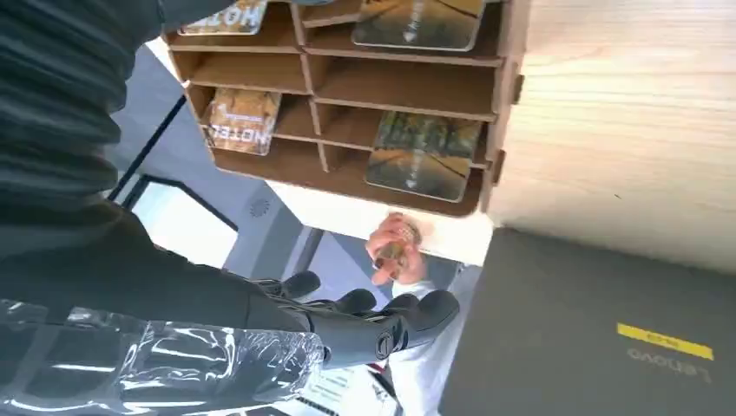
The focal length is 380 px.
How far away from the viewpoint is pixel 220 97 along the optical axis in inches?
9.66

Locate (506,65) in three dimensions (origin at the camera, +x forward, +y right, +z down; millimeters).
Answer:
(158, 58, -62)

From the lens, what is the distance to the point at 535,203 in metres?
0.413

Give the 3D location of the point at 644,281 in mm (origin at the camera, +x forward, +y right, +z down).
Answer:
(406, 301, 77)

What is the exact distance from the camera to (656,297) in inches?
15.32

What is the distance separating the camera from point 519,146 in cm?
34.1

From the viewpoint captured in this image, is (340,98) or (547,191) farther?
(547,191)

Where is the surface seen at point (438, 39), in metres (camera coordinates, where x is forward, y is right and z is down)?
(0.147, 0.028, -0.068)

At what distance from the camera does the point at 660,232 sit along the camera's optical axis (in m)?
0.378

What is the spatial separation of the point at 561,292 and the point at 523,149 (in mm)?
173

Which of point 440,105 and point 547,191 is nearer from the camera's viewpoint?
point 440,105

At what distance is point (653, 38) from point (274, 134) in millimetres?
228

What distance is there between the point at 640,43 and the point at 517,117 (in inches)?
3.93

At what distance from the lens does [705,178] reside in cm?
29.6

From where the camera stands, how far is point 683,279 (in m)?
0.401

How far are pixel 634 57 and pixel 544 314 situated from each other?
261mm

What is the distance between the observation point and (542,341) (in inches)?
14.57

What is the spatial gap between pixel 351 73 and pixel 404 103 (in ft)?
0.129

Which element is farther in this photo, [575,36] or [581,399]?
[581,399]

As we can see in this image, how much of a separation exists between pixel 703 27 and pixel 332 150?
0.698 ft

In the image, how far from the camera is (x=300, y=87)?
0.683 feet
